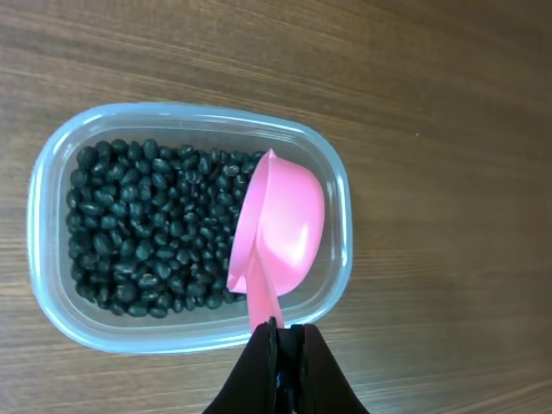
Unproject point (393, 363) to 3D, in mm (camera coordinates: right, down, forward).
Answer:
(99, 132, 310)

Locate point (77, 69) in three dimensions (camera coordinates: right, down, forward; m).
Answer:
(-0.124, -0.086, 0.236)

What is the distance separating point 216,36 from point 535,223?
388 mm

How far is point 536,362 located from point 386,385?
20.2 centimetres

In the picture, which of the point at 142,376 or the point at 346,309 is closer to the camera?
the point at 142,376

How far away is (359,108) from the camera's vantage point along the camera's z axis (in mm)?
323

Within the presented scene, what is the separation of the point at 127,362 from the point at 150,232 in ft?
0.30

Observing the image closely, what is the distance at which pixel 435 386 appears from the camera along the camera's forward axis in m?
0.33

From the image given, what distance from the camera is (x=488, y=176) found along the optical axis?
1.254ft

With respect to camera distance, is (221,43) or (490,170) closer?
(221,43)

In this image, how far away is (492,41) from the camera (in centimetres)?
40.7

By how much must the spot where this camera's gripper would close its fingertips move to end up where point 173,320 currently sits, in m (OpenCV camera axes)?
(-0.056, 0.024, 0.100)

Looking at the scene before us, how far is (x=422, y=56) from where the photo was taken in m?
0.36

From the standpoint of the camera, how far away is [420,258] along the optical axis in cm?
33.4

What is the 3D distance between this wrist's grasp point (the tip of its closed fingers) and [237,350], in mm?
179

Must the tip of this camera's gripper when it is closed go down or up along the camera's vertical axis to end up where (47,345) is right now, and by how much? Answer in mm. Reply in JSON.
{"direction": "down", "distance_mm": 44}

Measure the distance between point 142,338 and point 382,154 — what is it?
24.5 centimetres

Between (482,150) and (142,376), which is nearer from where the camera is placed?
(142,376)

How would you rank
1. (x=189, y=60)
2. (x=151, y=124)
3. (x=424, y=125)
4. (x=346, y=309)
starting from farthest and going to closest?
(x=424, y=125)
(x=346, y=309)
(x=189, y=60)
(x=151, y=124)

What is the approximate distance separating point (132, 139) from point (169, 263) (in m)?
0.07

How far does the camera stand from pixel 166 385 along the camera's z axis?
0.781 feet

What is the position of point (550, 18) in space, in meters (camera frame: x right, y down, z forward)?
(0.351, -0.241, 0.460)

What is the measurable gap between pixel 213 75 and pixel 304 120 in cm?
7.8

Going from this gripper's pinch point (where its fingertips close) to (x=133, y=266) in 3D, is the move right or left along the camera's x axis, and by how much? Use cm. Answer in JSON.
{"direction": "left", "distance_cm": 7.6}

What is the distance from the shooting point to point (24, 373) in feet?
0.69

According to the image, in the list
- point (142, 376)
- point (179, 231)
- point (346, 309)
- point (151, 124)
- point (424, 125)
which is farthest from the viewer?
point (424, 125)

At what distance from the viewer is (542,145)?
1.402ft
